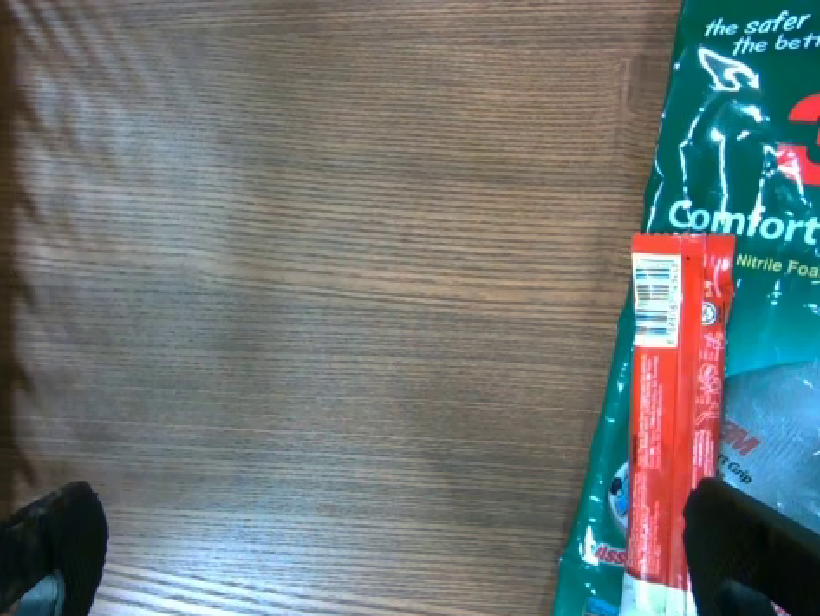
offset from gripper axis to the green glove pack: Right by 13 cm and up by 4 cm
the barcode strip side relative to gripper (left/right): Right
gripper advance to level with the green glove pack: 12 cm
tool tip to the barcode strip along axis: 11 cm
